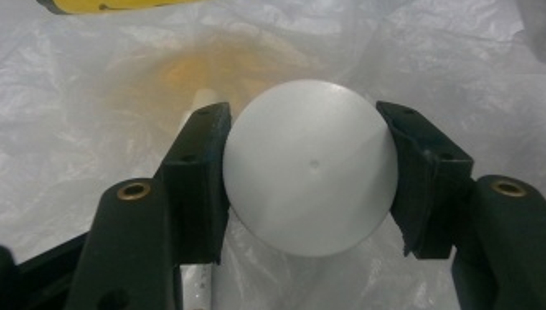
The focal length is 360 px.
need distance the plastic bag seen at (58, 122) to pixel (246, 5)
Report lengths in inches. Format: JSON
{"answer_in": 5.5}
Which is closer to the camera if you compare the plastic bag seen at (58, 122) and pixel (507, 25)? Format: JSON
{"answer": "plastic bag seen at (58, 122)"}
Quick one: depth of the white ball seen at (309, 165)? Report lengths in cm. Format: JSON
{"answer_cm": 7.9}
